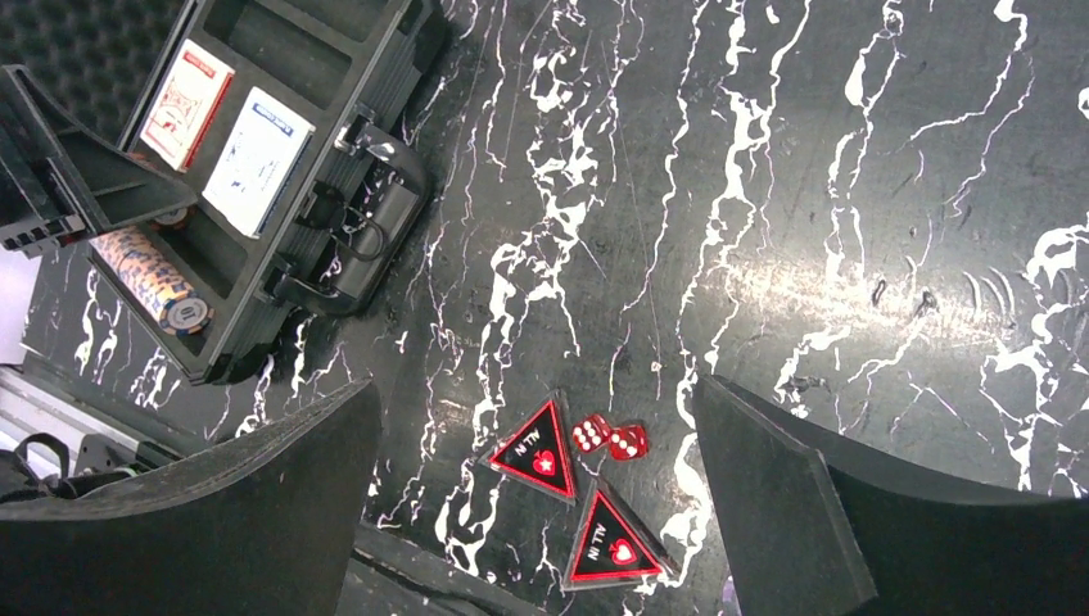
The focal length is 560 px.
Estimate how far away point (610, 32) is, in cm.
35.9
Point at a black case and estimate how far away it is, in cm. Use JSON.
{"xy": [338, 54], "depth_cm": 40.4}
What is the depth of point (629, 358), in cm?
33.3
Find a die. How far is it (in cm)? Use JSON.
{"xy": [591, 433], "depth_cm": 32.0}
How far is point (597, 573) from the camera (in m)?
0.321
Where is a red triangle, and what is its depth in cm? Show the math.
Position in the image: (531, 456)
Edge pixels: (520, 427), (575, 488)
Span in the image = √((575 - 520)² + (488 - 427)²) = 82 px
Physical span ≈ 5.0 cm
Depth = focal length × physical span / span in the image = 560 × 5.0 / 82 = 34.1 cm
